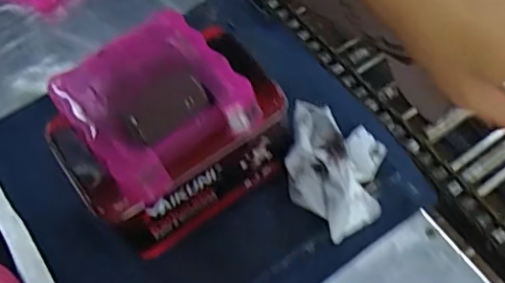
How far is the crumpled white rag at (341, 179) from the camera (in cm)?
48.0
